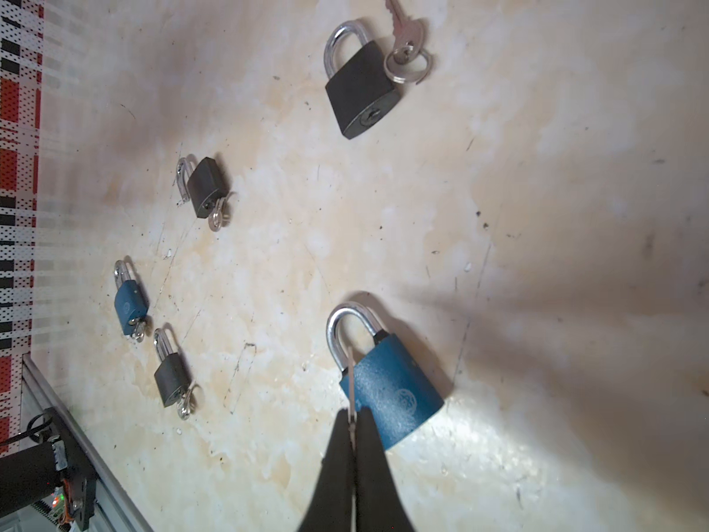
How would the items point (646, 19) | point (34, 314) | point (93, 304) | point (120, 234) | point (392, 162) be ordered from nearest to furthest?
1. point (646, 19)
2. point (392, 162)
3. point (120, 234)
4. point (93, 304)
5. point (34, 314)

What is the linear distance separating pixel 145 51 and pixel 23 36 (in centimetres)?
50.7

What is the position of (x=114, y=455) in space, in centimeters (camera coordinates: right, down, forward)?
(-26.7, 19.6, 33.0)

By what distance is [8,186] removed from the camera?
536 mm

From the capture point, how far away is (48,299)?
481 mm

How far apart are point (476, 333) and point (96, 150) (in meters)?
0.465

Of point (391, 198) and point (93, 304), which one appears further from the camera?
point (93, 304)

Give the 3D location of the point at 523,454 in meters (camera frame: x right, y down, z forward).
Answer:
(0.063, 0.066, 0.114)

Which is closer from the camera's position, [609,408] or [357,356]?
[609,408]

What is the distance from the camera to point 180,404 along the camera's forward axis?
23.9 cm

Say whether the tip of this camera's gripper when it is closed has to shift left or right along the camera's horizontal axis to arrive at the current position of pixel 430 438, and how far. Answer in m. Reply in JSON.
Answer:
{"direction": "right", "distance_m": 0.036}

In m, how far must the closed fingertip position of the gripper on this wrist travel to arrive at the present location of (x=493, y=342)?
0.066

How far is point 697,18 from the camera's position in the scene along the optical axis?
0.288ft

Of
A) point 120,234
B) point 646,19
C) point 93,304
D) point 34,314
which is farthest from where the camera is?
point 34,314

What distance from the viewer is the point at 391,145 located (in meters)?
0.142

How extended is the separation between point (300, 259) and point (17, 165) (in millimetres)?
720

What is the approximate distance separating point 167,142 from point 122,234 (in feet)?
0.407

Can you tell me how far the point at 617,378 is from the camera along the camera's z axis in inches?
3.90

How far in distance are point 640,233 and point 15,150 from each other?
0.863m

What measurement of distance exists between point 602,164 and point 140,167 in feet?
1.179

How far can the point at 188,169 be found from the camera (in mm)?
233

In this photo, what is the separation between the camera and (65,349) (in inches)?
16.96

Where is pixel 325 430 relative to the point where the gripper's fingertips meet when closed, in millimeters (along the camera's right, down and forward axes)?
(-13, 36, 70)

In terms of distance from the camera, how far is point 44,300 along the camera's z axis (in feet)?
1.634

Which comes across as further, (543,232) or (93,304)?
(93,304)

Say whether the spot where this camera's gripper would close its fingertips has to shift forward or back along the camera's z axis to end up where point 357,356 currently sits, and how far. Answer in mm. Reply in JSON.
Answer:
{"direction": "forward", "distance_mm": 59}

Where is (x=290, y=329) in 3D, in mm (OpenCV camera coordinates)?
(-38, 35, 179)
